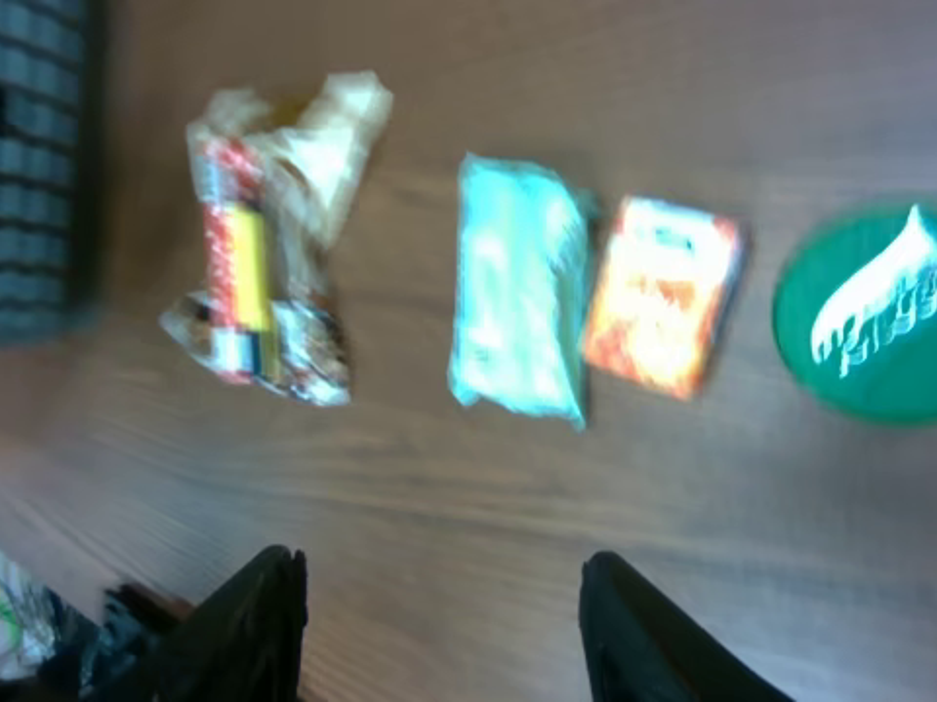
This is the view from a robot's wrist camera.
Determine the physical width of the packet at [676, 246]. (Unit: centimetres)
5.5 cm
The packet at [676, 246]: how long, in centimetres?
7.9 cm
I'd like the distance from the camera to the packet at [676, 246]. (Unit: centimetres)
27.5 cm
